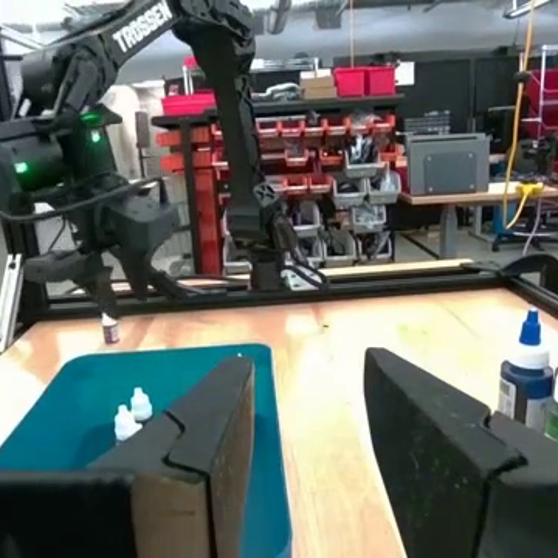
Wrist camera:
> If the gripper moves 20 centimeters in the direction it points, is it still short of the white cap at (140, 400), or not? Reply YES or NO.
YES.
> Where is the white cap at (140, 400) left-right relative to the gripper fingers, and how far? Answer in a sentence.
For the fingers to line up with the white cap at (140, 400), the hand should shift 12.2 centimeters left.
